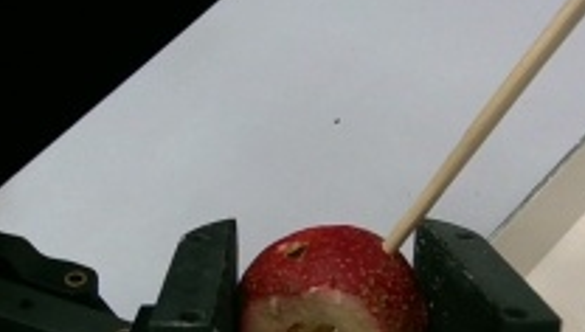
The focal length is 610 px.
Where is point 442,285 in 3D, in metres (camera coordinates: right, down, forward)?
(0.021, 0.017, 0.086)

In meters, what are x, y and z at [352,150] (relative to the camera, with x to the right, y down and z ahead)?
(0.027, -0.006, 0.279)

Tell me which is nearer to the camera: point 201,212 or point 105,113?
point 201,212

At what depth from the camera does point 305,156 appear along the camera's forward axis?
292 mm

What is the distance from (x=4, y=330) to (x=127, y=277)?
0.553ft

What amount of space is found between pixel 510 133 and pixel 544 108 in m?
0.02

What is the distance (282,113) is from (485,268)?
9.97 inches

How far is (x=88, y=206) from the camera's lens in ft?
1.16

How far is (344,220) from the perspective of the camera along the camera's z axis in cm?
25.0

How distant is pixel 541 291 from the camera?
184 millimetres

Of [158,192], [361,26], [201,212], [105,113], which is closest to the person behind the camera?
[201,212]

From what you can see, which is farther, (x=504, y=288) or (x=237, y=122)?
(x=237, y=122)

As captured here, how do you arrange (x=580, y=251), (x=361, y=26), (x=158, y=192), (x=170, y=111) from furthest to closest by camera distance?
(x=170, y=111), (x=361, y=26), (x=158, y=192), (x=580, y=251)

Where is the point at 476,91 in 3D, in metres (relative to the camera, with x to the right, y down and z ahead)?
(0.078, -0.031, 0.267)

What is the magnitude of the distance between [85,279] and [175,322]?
0.253 ft

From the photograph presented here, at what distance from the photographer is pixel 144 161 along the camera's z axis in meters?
0.36

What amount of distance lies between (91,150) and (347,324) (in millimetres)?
353

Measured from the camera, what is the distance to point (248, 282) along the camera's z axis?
0.295 feet

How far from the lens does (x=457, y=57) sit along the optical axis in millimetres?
291

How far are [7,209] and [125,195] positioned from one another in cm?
11.5

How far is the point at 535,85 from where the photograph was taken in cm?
25.3

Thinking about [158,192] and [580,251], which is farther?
[158,192]

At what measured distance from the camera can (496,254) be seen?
8.4 centimetres
